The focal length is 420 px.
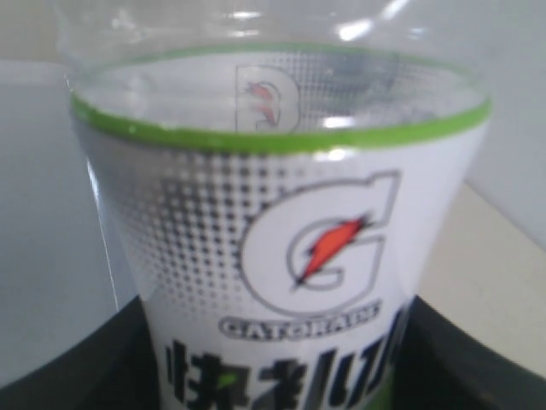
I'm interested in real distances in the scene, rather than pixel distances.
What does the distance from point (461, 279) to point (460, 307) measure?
2.3cm

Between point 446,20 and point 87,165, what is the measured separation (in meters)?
0.294

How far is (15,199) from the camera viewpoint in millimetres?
218

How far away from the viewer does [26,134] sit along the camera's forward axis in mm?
257

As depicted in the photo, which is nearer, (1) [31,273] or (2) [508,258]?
(1) [31,273]

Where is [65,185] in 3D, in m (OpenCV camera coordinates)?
(-0.114, -0.002, 0.233)

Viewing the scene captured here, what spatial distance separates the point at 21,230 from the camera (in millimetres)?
205

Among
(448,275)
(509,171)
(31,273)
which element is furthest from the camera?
(509,171)

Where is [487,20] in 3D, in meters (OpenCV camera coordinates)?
(0.161, -0.125, 0.317)

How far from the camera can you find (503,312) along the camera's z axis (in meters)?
0.243

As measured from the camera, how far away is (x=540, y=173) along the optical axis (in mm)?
318

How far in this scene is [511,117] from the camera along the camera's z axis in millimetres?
324

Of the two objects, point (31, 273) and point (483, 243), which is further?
point (483, 243)

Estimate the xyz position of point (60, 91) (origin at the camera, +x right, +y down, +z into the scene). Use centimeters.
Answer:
(-14.9, -6.8, 29.9)

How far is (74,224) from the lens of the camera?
21.5 centimetres

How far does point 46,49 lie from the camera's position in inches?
13.19

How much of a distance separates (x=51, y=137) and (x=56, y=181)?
4.1cm

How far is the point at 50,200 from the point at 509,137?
0.322 metres

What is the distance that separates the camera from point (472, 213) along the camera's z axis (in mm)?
316

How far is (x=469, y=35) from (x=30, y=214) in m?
0.328

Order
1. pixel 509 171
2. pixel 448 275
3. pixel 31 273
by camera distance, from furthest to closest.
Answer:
pixel 509 171 → pixel 448 275 → pixel 31 273

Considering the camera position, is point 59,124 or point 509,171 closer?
point 59,124

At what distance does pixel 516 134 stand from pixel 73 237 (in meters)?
0.314
